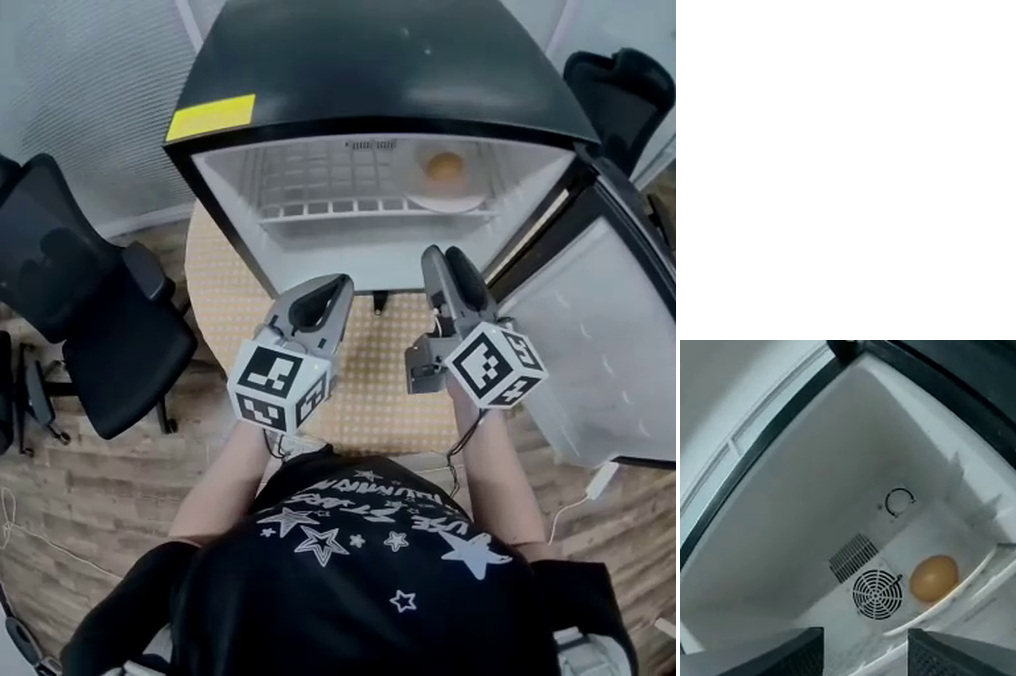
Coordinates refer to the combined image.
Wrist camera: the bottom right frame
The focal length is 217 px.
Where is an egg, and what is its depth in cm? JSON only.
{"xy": [934, 578], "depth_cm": 19.8}
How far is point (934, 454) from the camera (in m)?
0.173
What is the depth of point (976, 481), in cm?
14.2
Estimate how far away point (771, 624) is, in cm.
34.1
